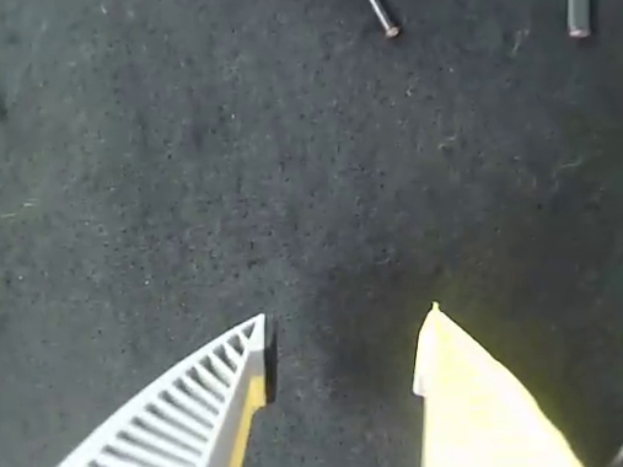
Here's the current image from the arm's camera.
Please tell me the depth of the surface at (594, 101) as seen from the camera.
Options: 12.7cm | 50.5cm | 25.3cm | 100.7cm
12.7cm
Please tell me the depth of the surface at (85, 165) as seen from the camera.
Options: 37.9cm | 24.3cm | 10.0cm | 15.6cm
15.6cm
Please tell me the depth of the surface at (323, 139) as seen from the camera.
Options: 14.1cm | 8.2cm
14.1cm
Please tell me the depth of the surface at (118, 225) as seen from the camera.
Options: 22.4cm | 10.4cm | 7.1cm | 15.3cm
15.3cm
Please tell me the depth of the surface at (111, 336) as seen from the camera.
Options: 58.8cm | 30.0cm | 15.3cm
15.3cm
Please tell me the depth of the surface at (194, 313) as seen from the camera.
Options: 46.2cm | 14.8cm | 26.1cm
14.8cm
